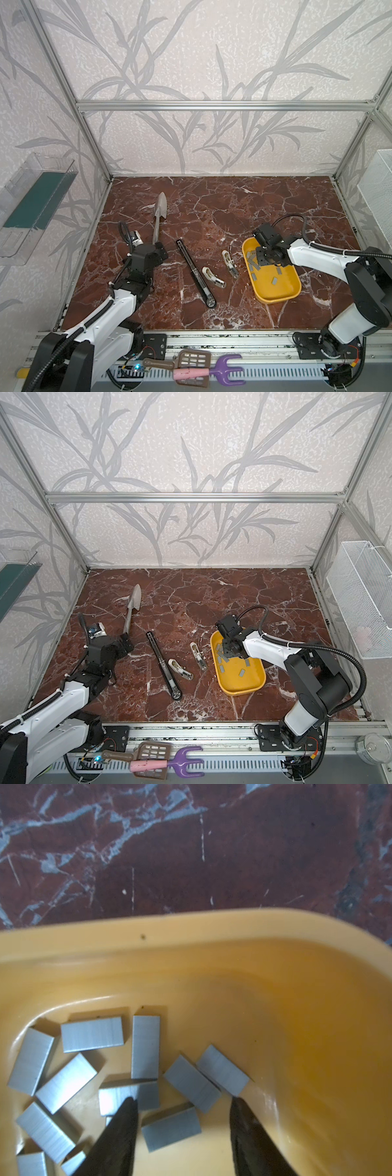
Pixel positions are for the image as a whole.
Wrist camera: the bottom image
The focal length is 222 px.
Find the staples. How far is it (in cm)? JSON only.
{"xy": [93, 1033], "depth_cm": 10.2}
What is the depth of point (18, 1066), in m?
0.102
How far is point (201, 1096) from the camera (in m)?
0.104
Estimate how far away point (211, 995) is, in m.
0.106
